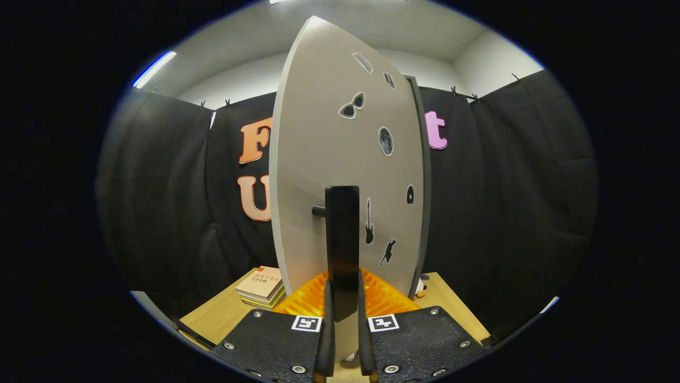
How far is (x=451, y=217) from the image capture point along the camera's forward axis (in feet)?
2.69

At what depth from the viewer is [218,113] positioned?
901 millimetres

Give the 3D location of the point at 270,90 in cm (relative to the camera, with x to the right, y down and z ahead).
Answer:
(-51.3, -85.4, 89.8)

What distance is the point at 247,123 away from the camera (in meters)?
0.88

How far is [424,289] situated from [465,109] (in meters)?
1.20

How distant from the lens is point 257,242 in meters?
0.88

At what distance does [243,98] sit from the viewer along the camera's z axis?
0.91 metres

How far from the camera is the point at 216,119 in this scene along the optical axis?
896mm

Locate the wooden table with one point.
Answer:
(212, 318)

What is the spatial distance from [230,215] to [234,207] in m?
0.07

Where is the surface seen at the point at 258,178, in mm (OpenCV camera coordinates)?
(-467, -121, 855)

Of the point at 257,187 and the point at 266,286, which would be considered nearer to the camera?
the point at 266,286

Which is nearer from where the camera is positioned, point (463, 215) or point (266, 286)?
point (266, 286)

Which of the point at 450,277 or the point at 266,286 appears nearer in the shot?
the point at 266,286

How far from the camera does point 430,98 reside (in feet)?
2.58

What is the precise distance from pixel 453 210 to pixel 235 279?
4.641 ft

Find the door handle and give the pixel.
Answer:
[341,250]

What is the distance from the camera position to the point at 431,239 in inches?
32.84

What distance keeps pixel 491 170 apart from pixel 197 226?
1.81 meters
